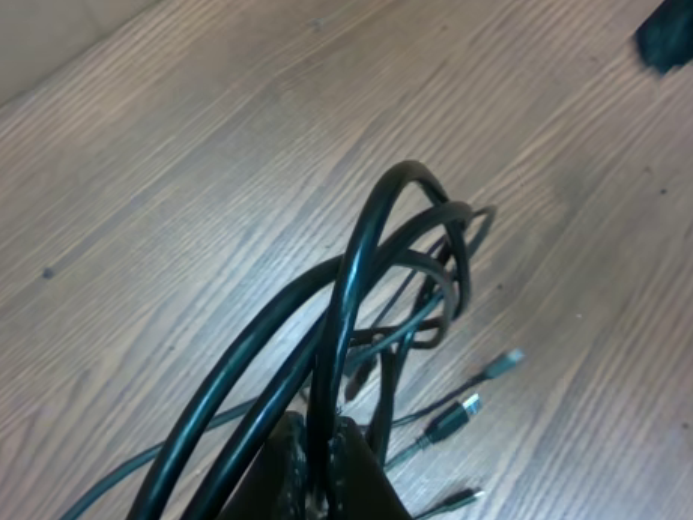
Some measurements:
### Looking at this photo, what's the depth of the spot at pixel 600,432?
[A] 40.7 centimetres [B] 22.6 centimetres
A

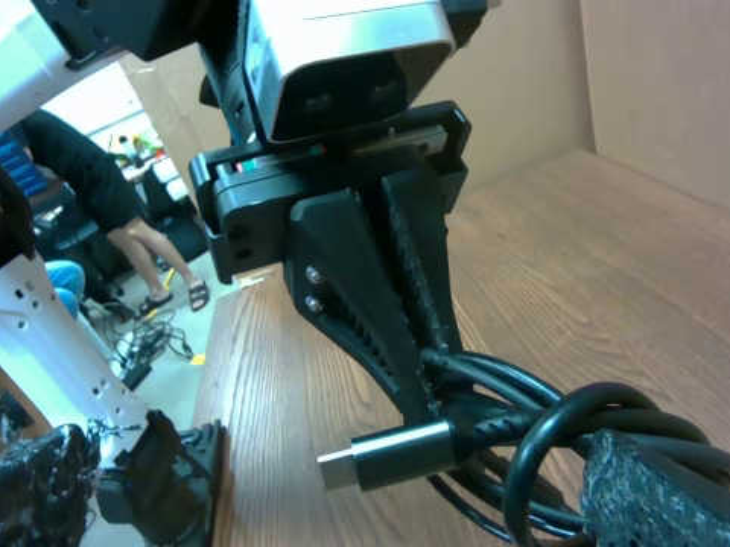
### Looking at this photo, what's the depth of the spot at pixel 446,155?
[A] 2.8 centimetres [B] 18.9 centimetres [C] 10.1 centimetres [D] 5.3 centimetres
B

